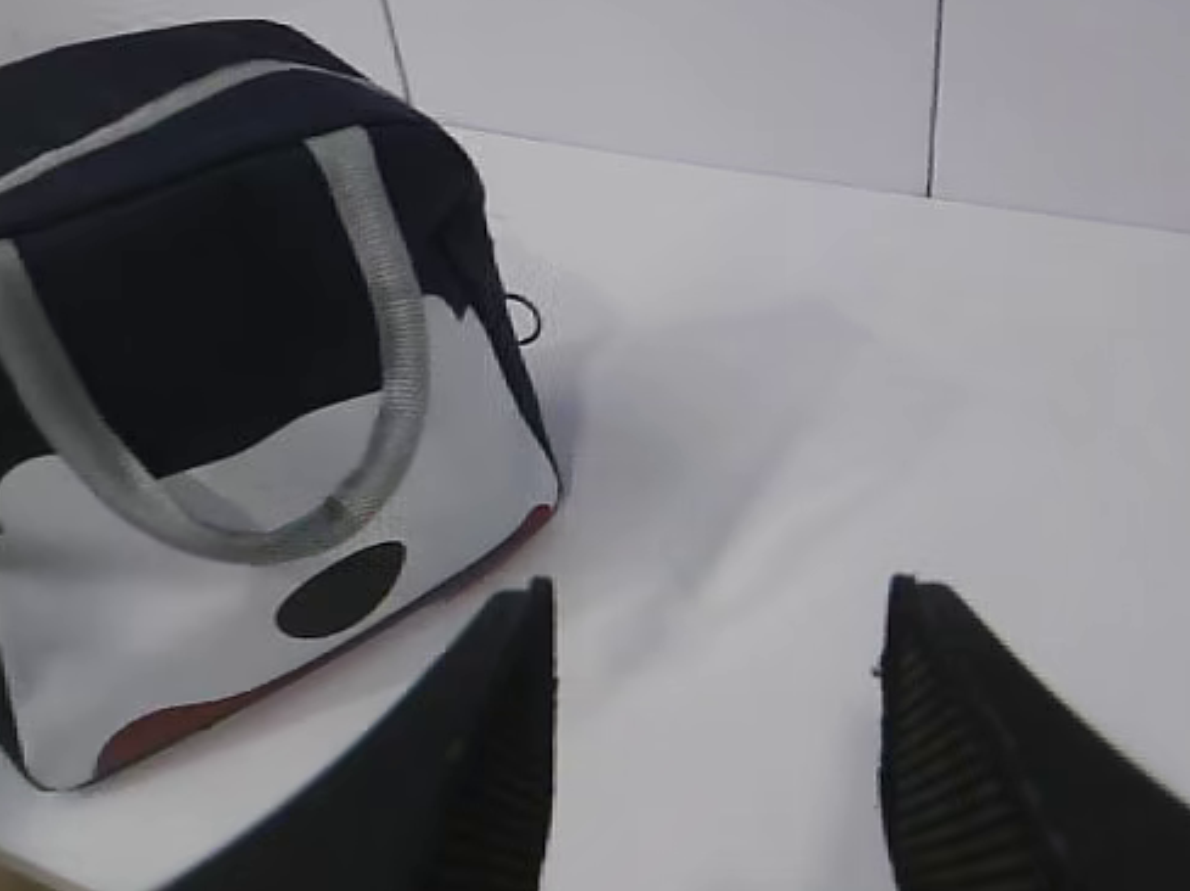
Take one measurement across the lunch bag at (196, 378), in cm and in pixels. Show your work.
Real size ≈ 24.8 cm
Edges: (102, 41), (281, 683)
Apparent size = √((281 - 102)² + (683 - 41)²) = 666 px
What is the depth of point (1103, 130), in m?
0.69
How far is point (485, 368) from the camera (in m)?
0.49
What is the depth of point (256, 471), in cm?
40.7
